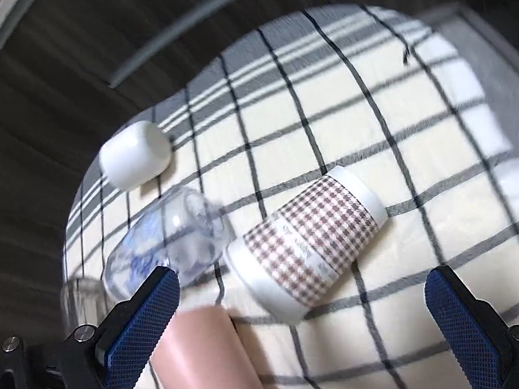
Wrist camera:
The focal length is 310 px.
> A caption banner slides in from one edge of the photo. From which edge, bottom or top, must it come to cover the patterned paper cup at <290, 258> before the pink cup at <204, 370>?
top
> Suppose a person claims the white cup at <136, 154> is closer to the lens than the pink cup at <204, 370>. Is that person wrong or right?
wrong
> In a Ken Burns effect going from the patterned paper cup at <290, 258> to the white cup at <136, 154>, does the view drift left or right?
left
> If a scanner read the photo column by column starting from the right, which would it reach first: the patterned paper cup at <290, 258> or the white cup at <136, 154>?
the patterned paper cup
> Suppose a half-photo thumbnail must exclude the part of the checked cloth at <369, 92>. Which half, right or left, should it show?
left
